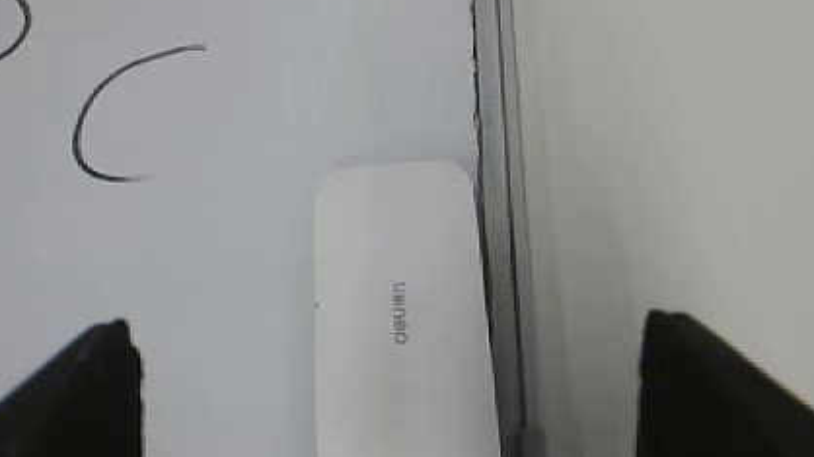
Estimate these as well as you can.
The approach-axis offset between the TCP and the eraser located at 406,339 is 19 cm.
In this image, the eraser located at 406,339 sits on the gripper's right.
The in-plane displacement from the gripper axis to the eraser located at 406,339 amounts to 1 cm right and 12 cm down.
